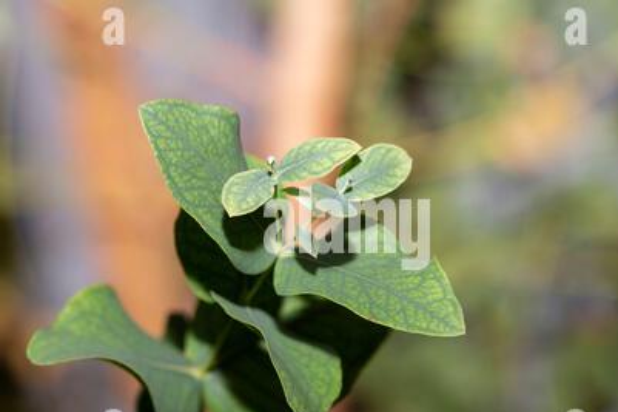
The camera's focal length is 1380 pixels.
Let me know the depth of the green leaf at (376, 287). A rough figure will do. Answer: Maybe 11 in.
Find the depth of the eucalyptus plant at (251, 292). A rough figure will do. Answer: Close to 12 in.
